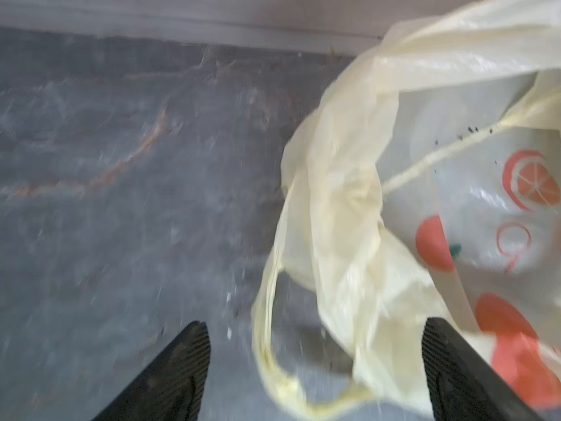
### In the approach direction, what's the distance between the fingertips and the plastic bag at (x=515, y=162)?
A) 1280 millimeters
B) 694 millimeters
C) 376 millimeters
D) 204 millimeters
D

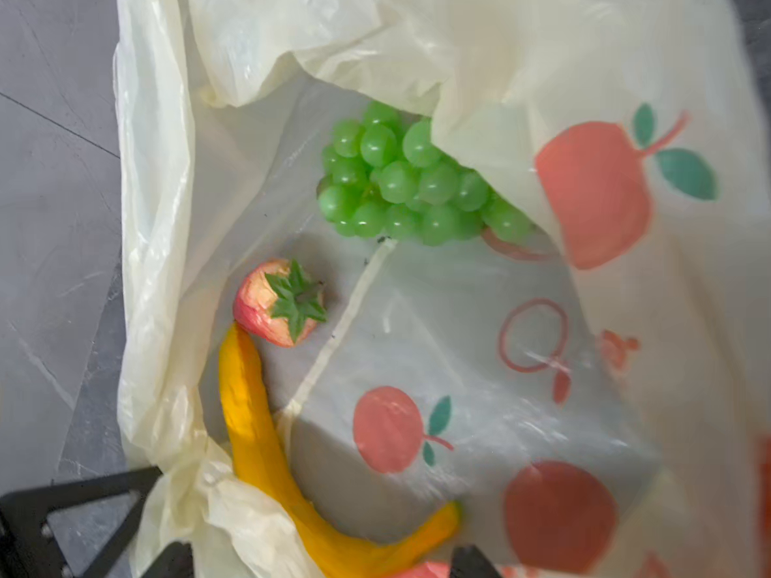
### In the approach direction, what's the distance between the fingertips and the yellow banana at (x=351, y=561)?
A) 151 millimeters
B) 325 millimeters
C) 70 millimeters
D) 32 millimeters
C

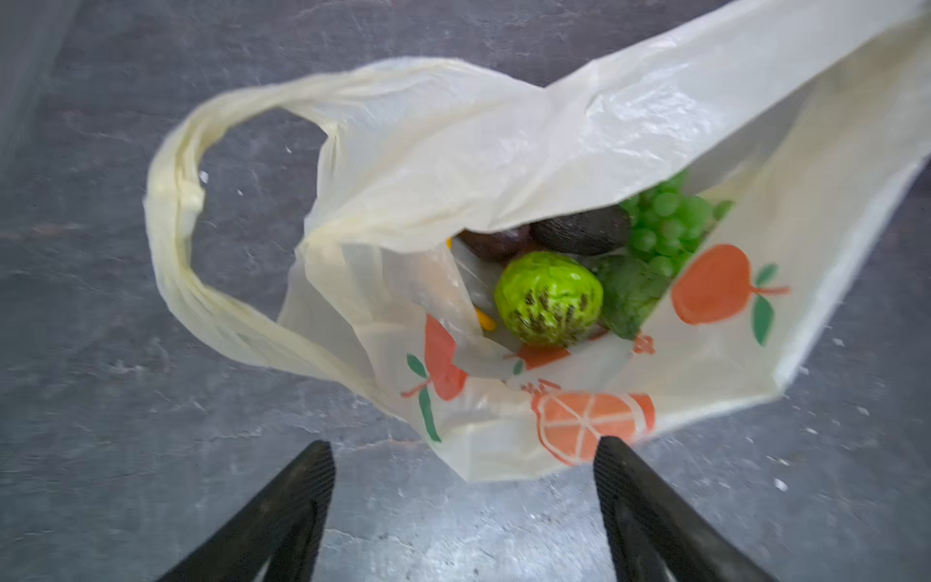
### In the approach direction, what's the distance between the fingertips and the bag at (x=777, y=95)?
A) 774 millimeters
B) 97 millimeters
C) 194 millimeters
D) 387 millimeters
B

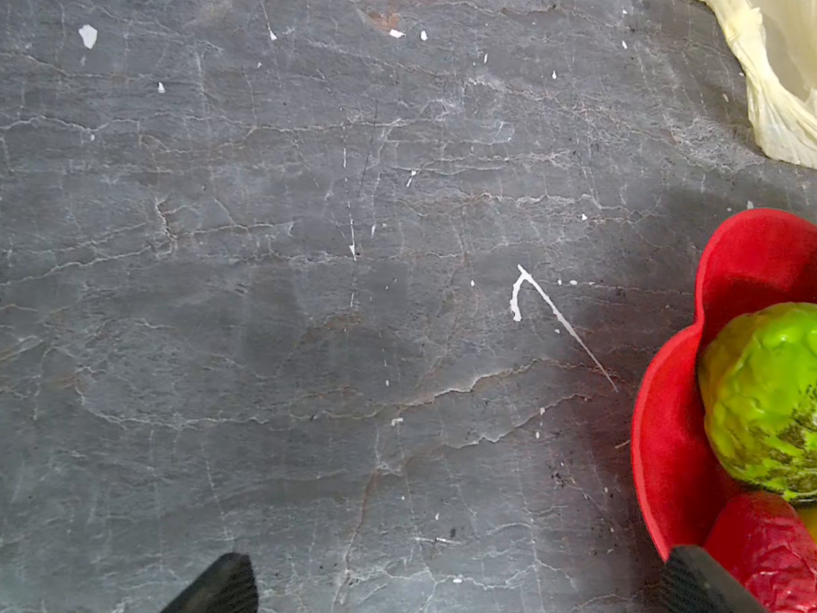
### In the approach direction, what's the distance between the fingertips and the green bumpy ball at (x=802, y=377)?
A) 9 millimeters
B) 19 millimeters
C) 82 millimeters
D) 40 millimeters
C

